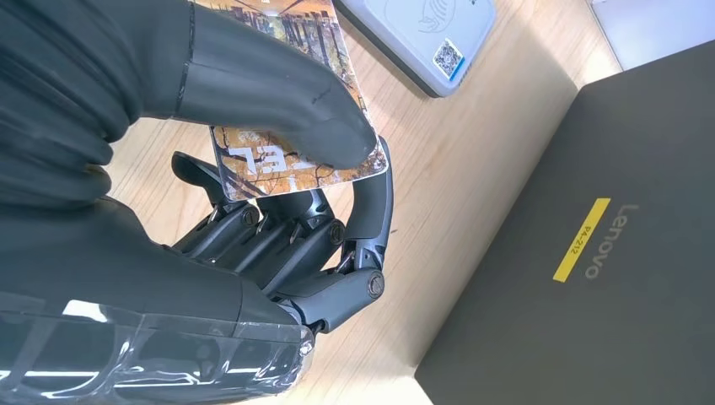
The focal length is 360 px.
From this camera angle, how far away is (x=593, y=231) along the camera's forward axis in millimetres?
265

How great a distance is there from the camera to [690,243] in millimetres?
203

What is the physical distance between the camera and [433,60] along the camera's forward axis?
0.859 feet

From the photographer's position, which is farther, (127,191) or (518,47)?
(518,47)

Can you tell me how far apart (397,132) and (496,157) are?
0.372ft

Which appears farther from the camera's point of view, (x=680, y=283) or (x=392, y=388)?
(x=392, y=388)

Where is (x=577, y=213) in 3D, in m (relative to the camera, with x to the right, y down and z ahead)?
(0.176, 0.004, 0.287)

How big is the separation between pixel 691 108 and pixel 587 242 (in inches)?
4.47

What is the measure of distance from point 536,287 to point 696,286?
10.2 centimetres

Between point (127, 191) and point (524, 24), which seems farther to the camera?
point (524, 24)

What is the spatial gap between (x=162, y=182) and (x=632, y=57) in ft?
1.537

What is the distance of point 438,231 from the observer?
13.06 inches

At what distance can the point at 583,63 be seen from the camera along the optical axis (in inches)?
14.65

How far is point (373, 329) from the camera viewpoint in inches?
12.71

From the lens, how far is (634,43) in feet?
1.213

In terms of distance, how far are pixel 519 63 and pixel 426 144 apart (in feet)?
0.414

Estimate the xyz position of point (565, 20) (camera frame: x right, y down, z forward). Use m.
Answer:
(0.203, -0.182, 0.350)

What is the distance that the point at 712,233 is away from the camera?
196 mm

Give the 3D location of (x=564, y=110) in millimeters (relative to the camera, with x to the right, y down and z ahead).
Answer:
(215, -100, 372)

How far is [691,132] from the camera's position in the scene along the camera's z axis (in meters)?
0.238

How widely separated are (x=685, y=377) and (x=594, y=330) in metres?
0.050
